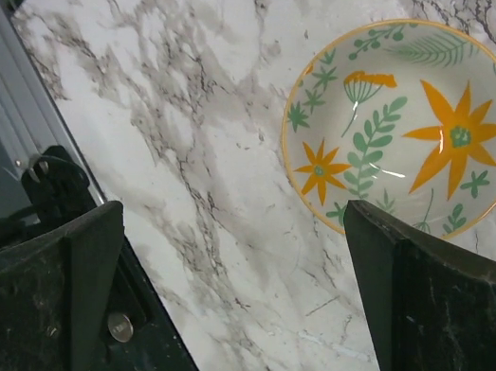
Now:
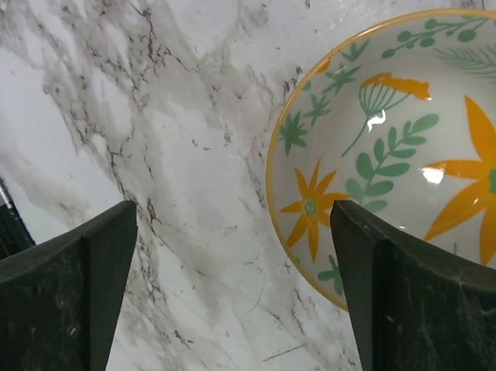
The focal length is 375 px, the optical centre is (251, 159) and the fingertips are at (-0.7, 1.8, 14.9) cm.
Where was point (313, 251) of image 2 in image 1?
[322, 199]
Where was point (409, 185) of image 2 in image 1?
[394, 152]
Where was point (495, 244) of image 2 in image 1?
[457, 182]
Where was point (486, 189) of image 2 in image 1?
[450, 145]
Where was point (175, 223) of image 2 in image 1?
[229, 209]
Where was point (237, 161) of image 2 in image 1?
[270, 154]
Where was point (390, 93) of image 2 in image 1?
[368, 86]
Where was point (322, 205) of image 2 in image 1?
[329, 171]
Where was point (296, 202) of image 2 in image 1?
[306, 166]
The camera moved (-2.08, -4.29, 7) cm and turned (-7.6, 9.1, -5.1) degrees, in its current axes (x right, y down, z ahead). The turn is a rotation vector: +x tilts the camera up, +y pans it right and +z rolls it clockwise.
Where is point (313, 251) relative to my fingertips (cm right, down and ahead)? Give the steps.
Same point in image 1: (322, 199)
Lens distortion: small
With the camera's turn undone = (322, 199) rotated by (7.6, -9.1, 5.1) degrees = (260, 152)
Disparity in y = 152 - 251 = -99 px
Pixels from centre = 152 - 159 = -7 px
Depth = (focal length * move down - pixels from centre * move ahead) / disparity = (375 * (-4.29) - (-7) * 7) / (-99) = (-1608.75 - (-49)) / (-99) = -1559.75 / (-99) = 15.8 cm
Right of the camera = (x - centre x) * depth / focal length = (313 - 251) * 15.8 / 375 = 2.6 cm
Down from the camera = (y - centre y) * depth / focal length = (251 - 159) * 15.8 / 375 = 3.9 cm
From the fingertips = (right, down, depth) - fingertips = (2.6, 3.9, 15.8) - (-0.7, 1.8, 14.9) = (3.3, 2.1, 0.9) cm
Between the fingers? no
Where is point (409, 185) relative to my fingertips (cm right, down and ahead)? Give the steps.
Same point in image 1: (394, 152)
Lens distortion: small
With the camera's turn undone = (394, 152) rotated by (7.6, -9.1, 5.1) degrees = (332, 113)
Disparity in x = 332 - 409 = -77 px
Pixels from centre = 332 - 251 = 81 px
Depth = (focal length * move right - pixels from centre * move ahead) / disparity = (375 * (-2.08) - 81 * 7) / (-77) = (-780 - 567) / (-77) = -1347 / (-77) = 17.5 cm
Right of the camera = (x - centre x) * depth / focal length = (409 - 251) * 17.5 / 375 = 7.4 cm
Down from the camera = (y - centre y) * depth / focal length = (185 - 159) * 17.5 / 375 = 1.2 cm
From the fingertips = (right, down, depth) - fingertips = (7.4, 1.2, 17.5) - (-0.7, 1.8, 14.9) = (8.1, -0.6, 2.6) cm
Between the fingers? no
